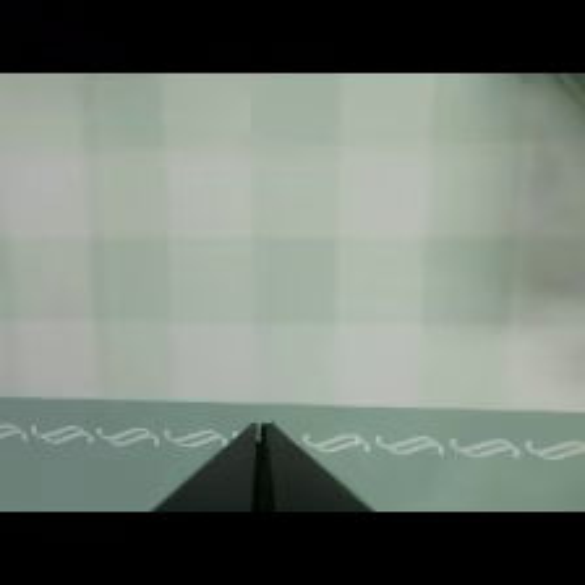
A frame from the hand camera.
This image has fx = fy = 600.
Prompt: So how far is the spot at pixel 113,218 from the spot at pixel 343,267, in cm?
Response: 11.6 centimeters

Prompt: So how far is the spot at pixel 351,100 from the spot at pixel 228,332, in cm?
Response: 12.5 centimeters

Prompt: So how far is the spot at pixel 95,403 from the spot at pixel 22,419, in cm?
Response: 4.2 centimeters

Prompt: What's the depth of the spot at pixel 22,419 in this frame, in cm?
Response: 32.4 centimeters

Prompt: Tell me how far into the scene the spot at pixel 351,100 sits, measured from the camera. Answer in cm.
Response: 27.4 centimeters

